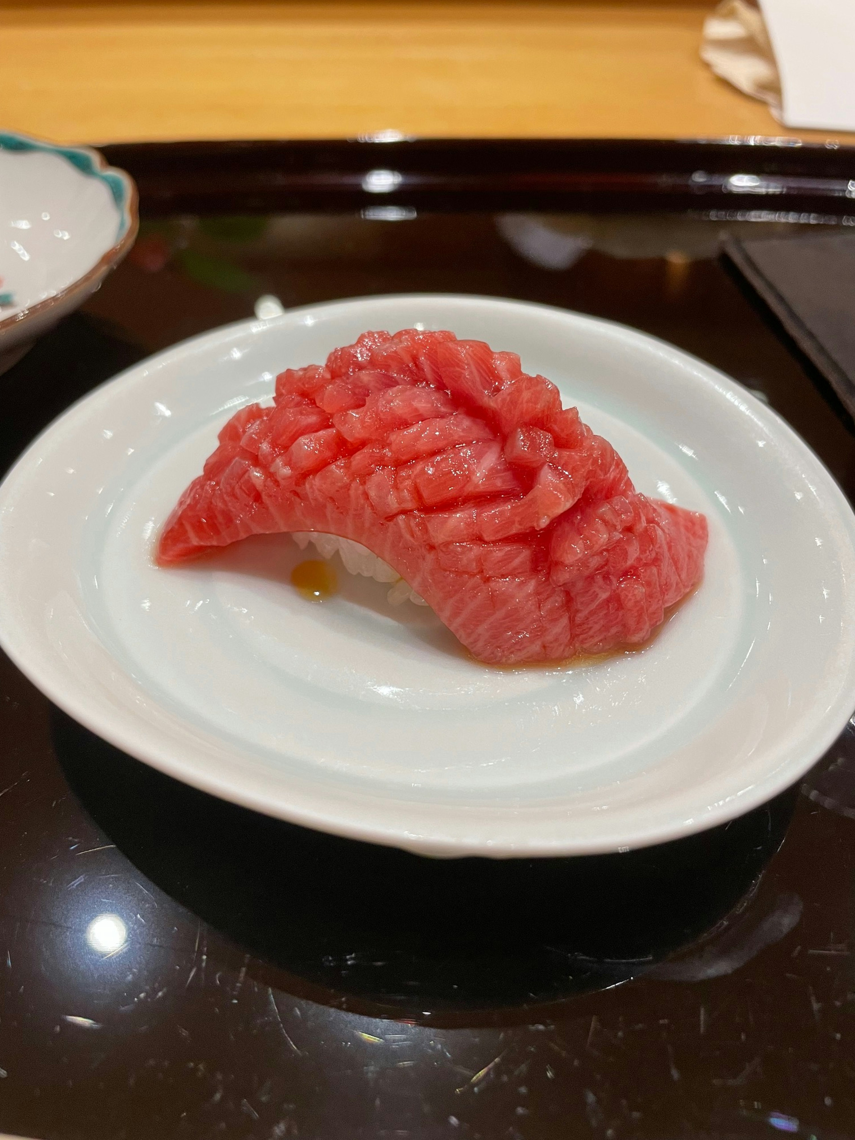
From the image, the width of the nigiri sushi located at (453, 497) is estimated at 0.037m.
